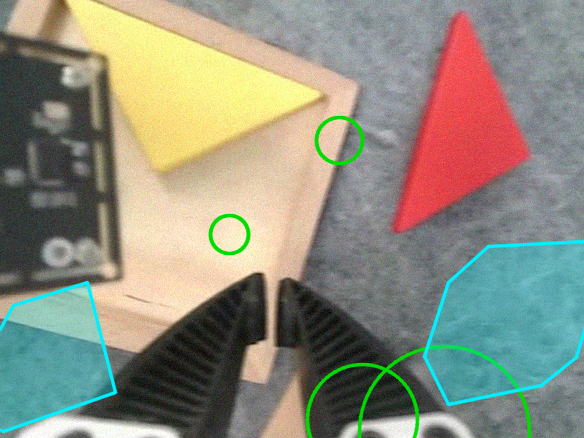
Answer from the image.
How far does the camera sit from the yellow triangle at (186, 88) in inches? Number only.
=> 6.4
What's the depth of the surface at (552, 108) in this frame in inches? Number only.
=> 8.0
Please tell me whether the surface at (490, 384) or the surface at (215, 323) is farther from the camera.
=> surface at (490, 384)
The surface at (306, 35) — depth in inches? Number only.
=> 7.0
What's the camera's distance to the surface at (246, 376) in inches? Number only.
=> 6.7
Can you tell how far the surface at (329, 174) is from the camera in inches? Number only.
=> 6.8
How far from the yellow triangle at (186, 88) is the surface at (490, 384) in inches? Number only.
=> 6.9
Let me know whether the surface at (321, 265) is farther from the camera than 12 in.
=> no
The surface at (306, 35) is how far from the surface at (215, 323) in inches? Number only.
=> 4.9
